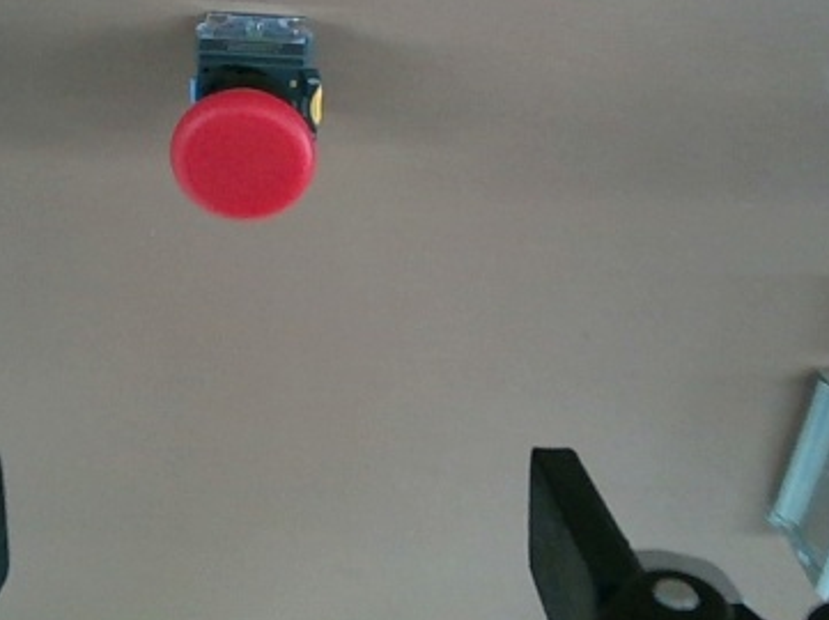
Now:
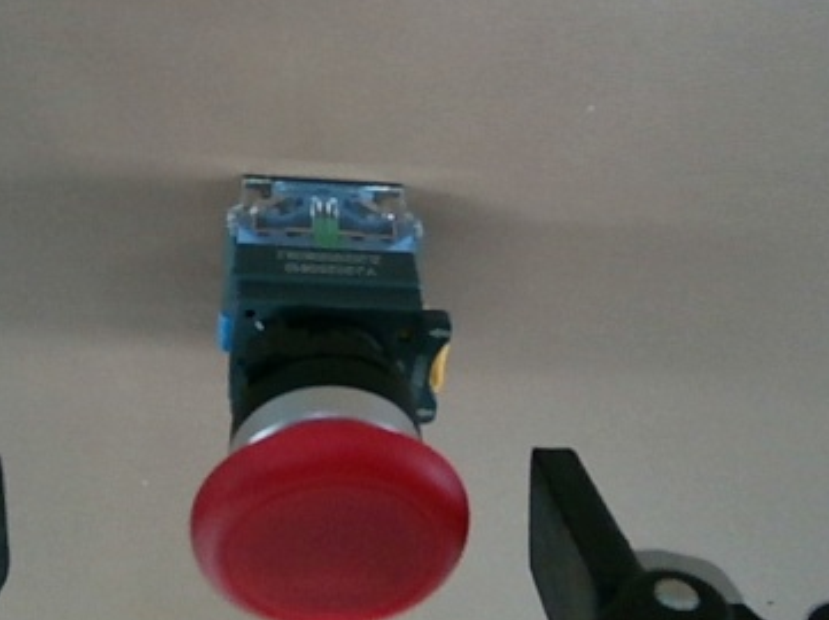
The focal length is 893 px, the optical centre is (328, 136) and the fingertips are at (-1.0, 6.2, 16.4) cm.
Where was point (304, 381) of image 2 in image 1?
[235, 87]
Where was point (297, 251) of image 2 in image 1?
[235, 42]
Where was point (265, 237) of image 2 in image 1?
[218, 37]
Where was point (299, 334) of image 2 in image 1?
[232, 72]
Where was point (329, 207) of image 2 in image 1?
[258, 27]
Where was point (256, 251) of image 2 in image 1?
[211, 42]
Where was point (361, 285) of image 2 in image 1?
[270, 57]
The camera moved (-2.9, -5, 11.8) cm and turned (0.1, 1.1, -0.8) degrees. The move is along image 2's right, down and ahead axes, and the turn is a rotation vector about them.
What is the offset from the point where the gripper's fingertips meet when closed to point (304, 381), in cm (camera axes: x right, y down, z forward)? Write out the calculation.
In image 1: (235, 87)
Lens distortion: small
With the camera's turn undone = (235, 87) rotated by (-0.1, -1.1, 0.8) degrees = (218, 87)
Parallax in y = 87 - 381 = -294 px
Pixels from centre = 87 - 136 = -49 px
Depth = (focal length · move down - pixels from centre · move ahead) / parallax = (893 · (-5) - (-49) · 11.8) / (-294) = (-4465 - (-578.2)) / (-294) = -3886.8 / (-294) = 13.2 cm
Right of the camera = (x - centre x) · depth / focal length = (304 - 328) · 13.2 / 893 = -0.4 cm
Down from the camera = (y - centre y) · depth / focal length = (381 - 136) · 13.2 / 893 = 3.6 cm
Offset = (right, down, depth) - fingertips = (-0.4, 3.6, 13.2) - (-1.0, 6.2, 16.4) = (0.6, -2.6, -3.2) cm
Between the fingers? no
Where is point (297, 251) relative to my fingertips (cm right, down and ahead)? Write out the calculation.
In image 1: (235, 42)
Lens distortion: small
With the camera's turn undone = (235, 42) rotated by (-0.1, -1.1, 0.8) degrees = (219, 42)
Parallax in y = 42 - 251 = -209 px
Pixels from centre = 42 - 136 = -94 px
Depth = (focal length · move down - pixels from centre · move ahead) / parallax = (893 · (-5) - (-94) · 11.8) / (-209) = (-4465 - (-1109.2)) / (-209) = -3355.8 / (-209) = 16.1 cm
Right of the camera = (x - centre x) · depth / focal length = (297 - 328) · 16.1 / 893 = -0.6 cm
Down from the camera = (y - centre y) · depth / focal length = (251 - 136) · 16.1 / 893 = 2.1 cm
Offset = (right, down, depth) - fingertips = (-0.6, 2.1, 16.1) - (-1.0, 6.2, 16.4) = (0.4, -4.1, -0.3) cm
Between the fingers? no
